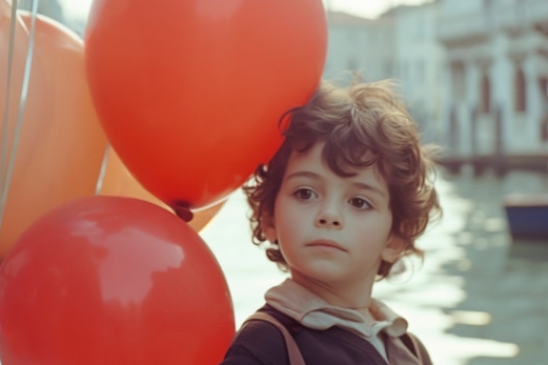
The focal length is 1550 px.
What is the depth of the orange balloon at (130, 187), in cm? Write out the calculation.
Opposite edges: (101, 167), (211, 220)
Actual size ≈ 12.9 cm
Size in pixels = sqrt((211 - 101)^2 + (220 - 167)^2) = 122 px
Depth = focal length * actual size / size in pixels = 1550 * 12.9 / 122 = 163.9 cm
